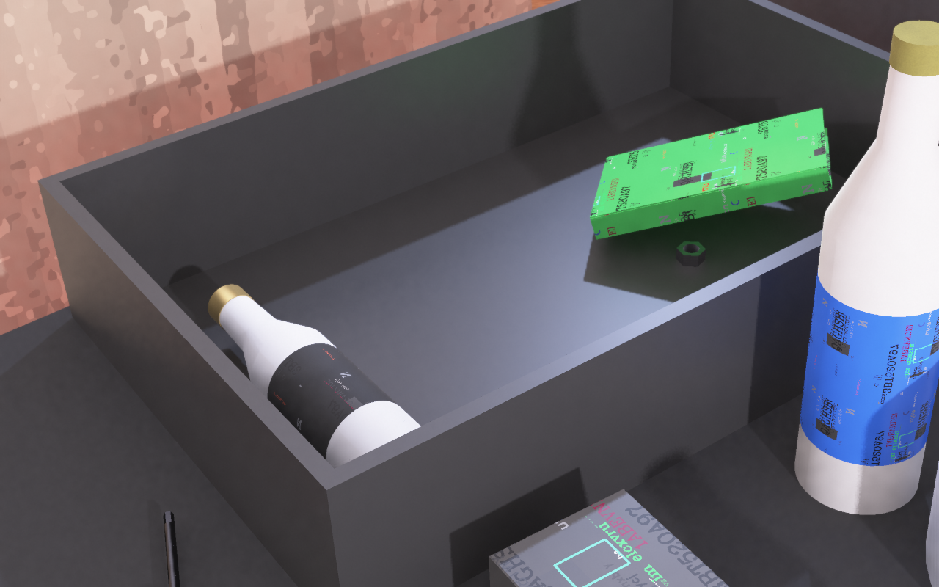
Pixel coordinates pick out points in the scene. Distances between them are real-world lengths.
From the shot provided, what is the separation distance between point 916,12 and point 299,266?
59.7 cm

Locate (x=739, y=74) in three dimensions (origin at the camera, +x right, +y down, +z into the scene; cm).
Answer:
(23.6, -19.1, 123.7)

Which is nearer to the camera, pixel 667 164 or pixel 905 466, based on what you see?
pixel 905 466

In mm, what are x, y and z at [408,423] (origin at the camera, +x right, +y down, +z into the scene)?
(-37, 79, 862)

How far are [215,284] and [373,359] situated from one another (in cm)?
16.3

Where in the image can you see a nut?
[690,254]

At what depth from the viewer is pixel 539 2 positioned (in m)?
3.419

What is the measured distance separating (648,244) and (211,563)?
1.440ft

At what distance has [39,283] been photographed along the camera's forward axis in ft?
4.176

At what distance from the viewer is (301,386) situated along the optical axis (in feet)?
2.943

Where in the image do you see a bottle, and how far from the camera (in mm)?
(310, 381), 896 mm

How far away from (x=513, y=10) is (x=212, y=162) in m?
0.530

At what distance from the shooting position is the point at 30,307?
127.7cm

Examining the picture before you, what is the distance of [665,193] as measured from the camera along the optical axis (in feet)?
3.531

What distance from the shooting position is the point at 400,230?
3.744 ft

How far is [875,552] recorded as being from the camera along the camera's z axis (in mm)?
838

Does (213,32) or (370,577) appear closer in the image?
(370,577)

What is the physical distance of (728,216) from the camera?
3.732 ft

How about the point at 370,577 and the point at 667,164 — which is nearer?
the point at 370,577
